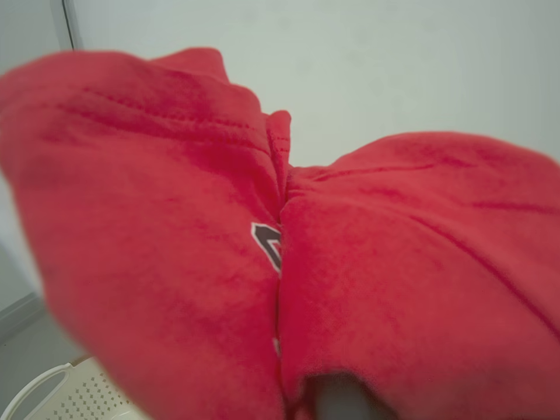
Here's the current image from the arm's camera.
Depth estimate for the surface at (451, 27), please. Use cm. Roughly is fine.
41 cm.
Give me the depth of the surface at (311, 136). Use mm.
573 mm.
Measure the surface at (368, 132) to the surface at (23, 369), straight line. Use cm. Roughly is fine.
88 cm.
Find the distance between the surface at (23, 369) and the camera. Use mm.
605 mm.
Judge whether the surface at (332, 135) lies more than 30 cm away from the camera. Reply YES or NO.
YES.
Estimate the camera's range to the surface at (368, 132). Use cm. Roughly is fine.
52 cm.
